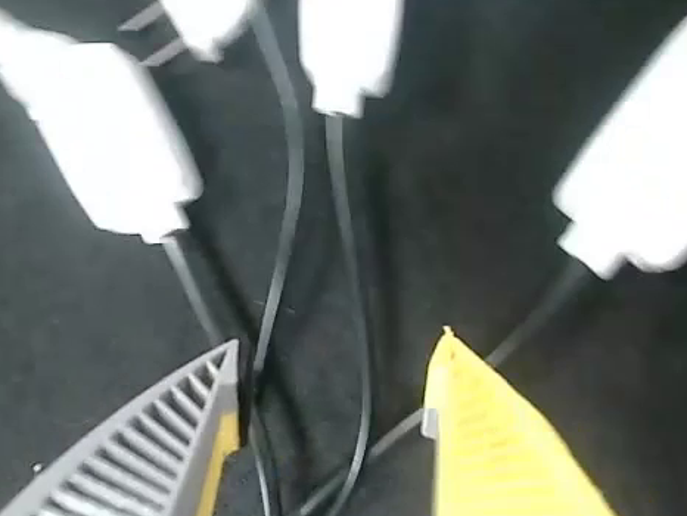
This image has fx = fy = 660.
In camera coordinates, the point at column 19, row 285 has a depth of 21.7 cm.
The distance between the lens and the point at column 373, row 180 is 18.9 cm.
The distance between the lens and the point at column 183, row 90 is 20.2 cm.
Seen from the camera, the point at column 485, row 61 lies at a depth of 18.2 cm.
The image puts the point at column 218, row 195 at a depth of 20.0 cm.
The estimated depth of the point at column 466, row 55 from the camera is 18.3 cm.
